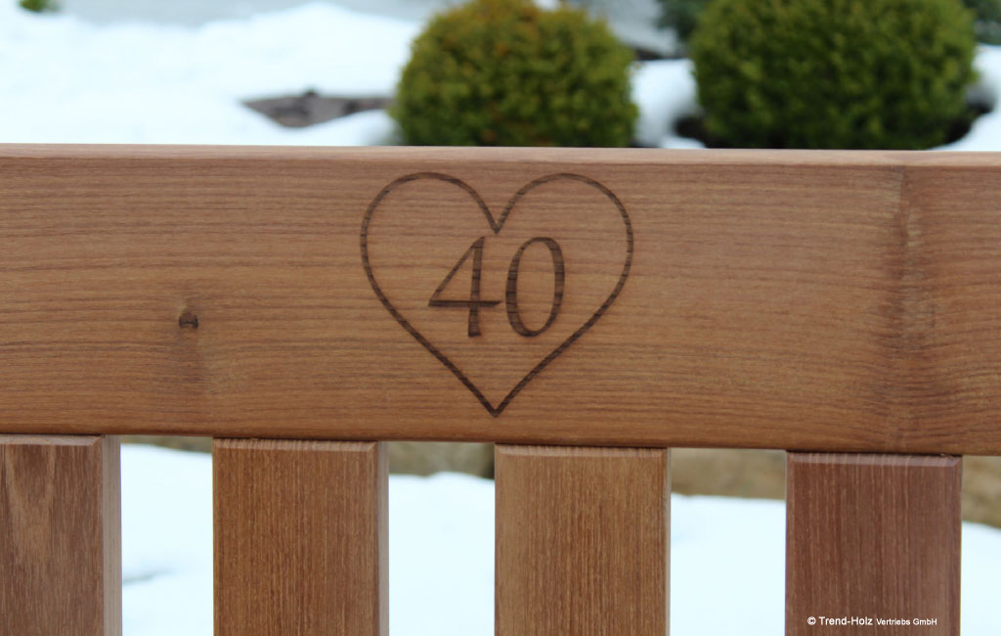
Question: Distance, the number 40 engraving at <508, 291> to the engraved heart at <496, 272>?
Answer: 8 mm

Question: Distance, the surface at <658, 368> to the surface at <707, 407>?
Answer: 24 mm

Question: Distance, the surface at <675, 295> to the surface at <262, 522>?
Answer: 181 mm

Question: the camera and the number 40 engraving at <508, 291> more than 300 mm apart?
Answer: Yes

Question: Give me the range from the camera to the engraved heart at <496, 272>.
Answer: 535 mm

